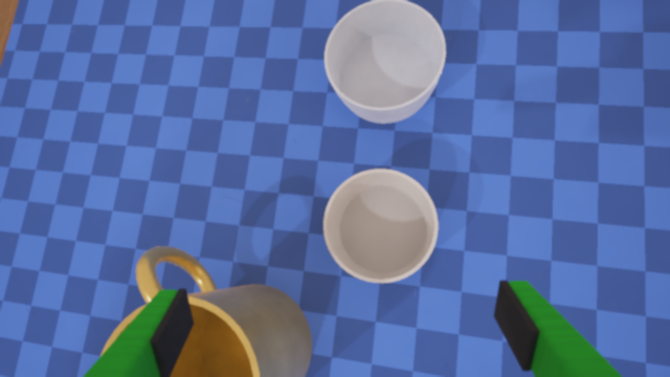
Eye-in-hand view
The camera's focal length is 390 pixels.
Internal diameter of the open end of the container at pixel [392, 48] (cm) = 8
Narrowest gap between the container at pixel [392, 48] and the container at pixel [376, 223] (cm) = 4
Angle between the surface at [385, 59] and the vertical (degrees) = 90
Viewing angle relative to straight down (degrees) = 14
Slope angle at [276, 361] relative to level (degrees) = 90
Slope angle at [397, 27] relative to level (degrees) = 81
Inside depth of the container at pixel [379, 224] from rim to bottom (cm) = 3
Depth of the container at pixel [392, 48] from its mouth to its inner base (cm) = 3
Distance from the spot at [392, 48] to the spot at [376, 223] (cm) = 13
